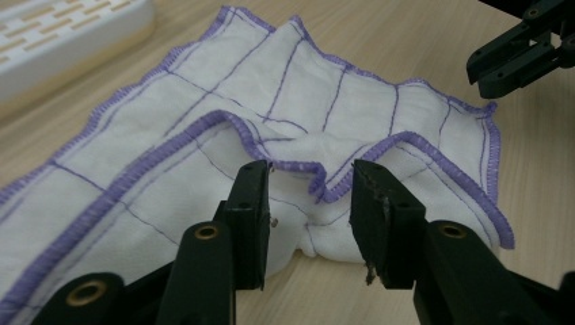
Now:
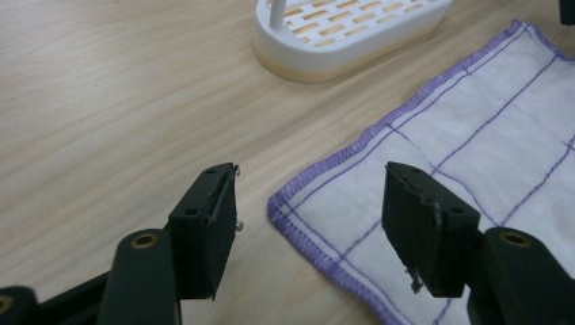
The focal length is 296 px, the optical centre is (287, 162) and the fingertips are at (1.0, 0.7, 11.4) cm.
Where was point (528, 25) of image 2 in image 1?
[236, 8]
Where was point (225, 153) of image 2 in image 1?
out of view
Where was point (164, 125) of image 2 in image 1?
out of view
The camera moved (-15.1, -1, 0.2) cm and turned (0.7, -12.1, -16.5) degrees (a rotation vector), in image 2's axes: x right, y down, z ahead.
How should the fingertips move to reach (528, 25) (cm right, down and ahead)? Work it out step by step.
Same point in image 1: (236, 8)
Lens distortion: small
Corrected for the turn = (236, 8) rotated by (-0.7, 12.1, 16.5) degrees = (343, 13)
Disparity in x = 343 - 528 = -185 px
Pixels from centre = 343 - 287 = 56 px
Depth = (focal length · move right - pixels from centre · move ahead) / disparity = (296 · (-15.1) - 56 · 0.2) / (-185) = (-4469.6 - 11.2) / (-185) = -4480.8 / (-185) = 24.2 cm
Right of the camera ≈ 19.9 cm
Down from the camera ≈ -11.4 cm
Offset = (right, down, depth) - fingertips = (19.9, -11.4, 24.2) - (1.0, 0.7, 11.4) = (18.9, -12.1, 12.8) cm
Would the fingertips close on that exact spot? no
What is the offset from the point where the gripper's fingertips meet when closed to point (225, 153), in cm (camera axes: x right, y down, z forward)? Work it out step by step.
Same point in image 1: out of view, so can't triangulate
Depth ≈ 15.4 cm
Right of the camera = (x - centre x) · depth / focal length = (225 - 287) · 15.4 / 296 = -3.2 cm
Down from the camera = (y - centre y) · depth / focal length = (153 - 162) · 15.4 / 296 = -0.5 cm
Offset = (right, down, depth) - fingertips = (-3.2, -0.5, 15.4) - (1.0, 0.7, 11.4) = (-4.2, -1.2, 4.0) cm
Would the fingertips close on that exact spot? no
